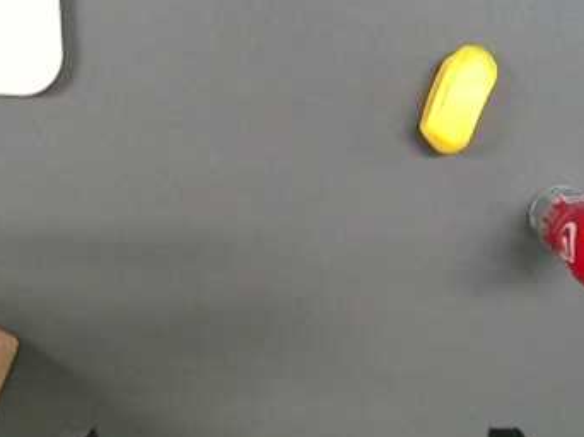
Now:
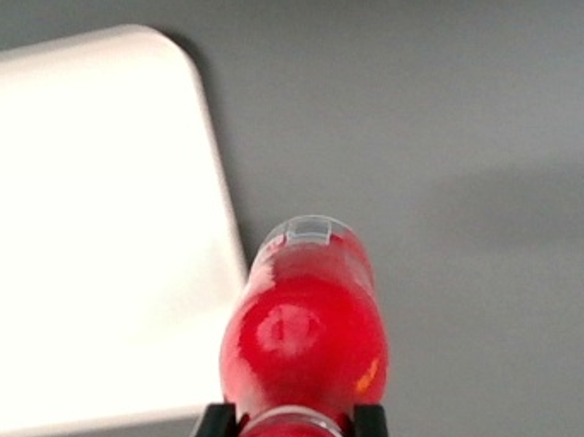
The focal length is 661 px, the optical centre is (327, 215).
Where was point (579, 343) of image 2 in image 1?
[335, 109]
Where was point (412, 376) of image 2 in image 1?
[190, 108]
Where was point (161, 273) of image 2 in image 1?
out of view
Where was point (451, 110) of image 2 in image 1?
out of view
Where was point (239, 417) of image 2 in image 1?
on the gripper
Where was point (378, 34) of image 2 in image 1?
out of view
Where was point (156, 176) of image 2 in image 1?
out of view
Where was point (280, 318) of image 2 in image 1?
out of view
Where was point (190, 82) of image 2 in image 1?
out of view
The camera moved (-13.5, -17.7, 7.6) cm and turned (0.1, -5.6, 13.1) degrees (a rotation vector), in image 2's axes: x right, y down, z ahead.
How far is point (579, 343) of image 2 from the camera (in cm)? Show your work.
In image 1: (335, 109)
Lens distortion: small
Without the rotation = (335, 109) rotated by (-0.1, 5.6, -13.1) degrees = (375, 103)
Shift in y = 103 − 343 = -240 px
Pixels from centre = 103 − 215 = -112 px
Depth = (focal length × move down − pixels from centre × move ahead) ÷ shift = (661 × (-17.7) − (-112) × 7.6) ÷ (-240) = (-11699.7 − (-851.2)) ÷ (-240) = -10848.5 ÷ (-240) = 45.2 cm
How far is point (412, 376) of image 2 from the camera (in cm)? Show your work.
In image 1: (190, 108)
Lens distortion: small
Without the rotation = (190, 108) rotated by (-0.1, 5.6, -13.1) degrees = (236, 137)
Shift in y = 137 − 376 = -239 px
Pixels from centre = 137 − 215 = -78 px
Depth = (focal length × move down − pixels from centre × move ahead) ÷ shift = (661 × (-17.7) − (-78) × 7.6) ÷ (-239) = (-11699.7 − (-592.8)) ÷ (-239) = -11106.9 ÷ (-239) = 46.5 cm
